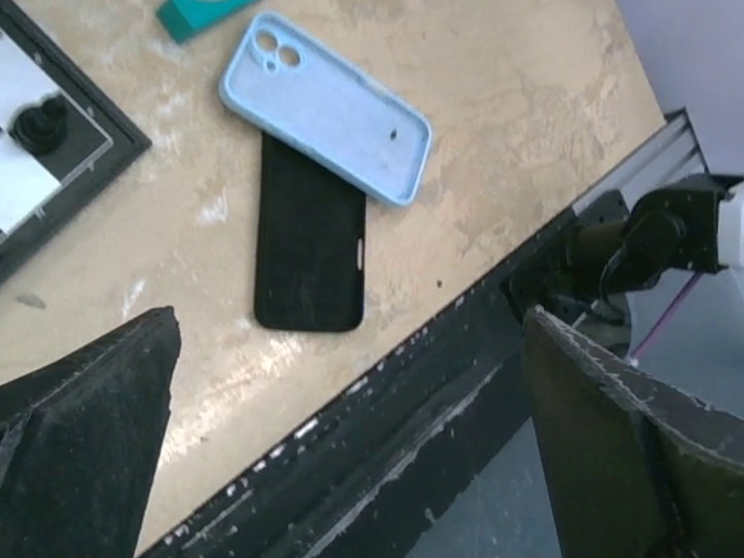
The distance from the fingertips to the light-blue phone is 0.314 meters.
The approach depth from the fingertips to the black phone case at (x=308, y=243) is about 0.189 meters.
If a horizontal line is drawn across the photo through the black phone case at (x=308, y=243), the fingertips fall below it.
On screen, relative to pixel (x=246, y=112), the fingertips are lower.
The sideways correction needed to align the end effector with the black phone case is 0.041 meters left.
